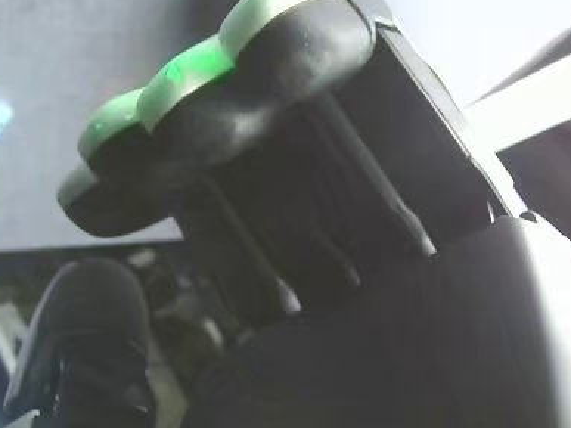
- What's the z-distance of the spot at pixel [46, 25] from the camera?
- I'd estimate 26.7cm.
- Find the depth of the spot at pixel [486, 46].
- Maybe 20.1cm.
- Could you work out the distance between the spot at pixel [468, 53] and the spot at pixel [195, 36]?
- 20.0cm
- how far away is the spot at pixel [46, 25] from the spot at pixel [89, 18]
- The distance is about 2.3cm.
